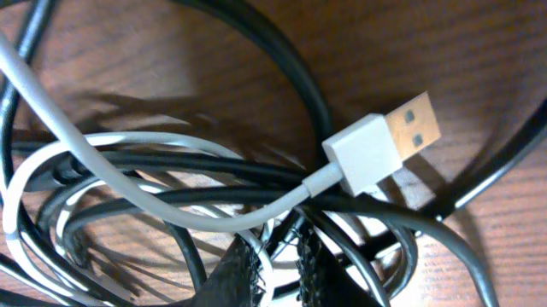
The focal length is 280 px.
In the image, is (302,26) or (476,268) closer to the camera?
(302,26)

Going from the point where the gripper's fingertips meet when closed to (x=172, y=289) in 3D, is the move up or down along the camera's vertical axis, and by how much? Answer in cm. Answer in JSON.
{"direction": "down", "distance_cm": 2.6}

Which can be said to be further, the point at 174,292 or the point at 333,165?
the point at 174,292

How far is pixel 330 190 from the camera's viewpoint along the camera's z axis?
0.072m

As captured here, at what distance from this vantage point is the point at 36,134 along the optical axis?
85mm

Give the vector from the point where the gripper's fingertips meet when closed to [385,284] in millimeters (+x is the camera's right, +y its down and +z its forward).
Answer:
(41, 12, 3)

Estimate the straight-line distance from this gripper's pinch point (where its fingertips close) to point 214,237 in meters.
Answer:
0.021

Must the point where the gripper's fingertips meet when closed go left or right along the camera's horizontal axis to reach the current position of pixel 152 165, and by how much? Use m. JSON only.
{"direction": "left", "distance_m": 0.031}

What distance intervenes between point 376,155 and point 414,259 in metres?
0.041

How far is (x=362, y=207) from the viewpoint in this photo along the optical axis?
70 millimetres

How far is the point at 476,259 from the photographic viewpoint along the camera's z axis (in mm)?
83

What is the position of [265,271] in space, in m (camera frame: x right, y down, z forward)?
(-0.002, 0.040, 0.092)

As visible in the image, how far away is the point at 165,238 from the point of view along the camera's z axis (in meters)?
0.102

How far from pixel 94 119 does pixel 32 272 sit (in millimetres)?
73

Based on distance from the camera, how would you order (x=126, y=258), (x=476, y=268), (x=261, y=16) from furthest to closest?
(x=126, y=258)
(x=476, y=268)
(x=261, y=16)

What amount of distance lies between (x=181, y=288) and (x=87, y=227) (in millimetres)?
48

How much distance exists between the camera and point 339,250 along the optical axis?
91 millimetres

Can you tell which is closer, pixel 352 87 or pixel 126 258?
pixel 352 87

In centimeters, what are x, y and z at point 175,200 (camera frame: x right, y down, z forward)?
(-2.5, 1.3, 7.4)

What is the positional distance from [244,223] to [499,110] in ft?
0.216

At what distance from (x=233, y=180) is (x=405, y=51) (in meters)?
0.054

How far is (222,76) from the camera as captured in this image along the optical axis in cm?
6.9

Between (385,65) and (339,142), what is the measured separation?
0.020 metres

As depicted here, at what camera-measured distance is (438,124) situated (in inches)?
2.69

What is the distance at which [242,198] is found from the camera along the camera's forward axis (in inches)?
2.86

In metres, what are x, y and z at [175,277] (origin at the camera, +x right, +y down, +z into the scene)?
(-0.040, 0.053, 0.116)

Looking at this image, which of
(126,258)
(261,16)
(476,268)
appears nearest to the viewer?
(261,16)
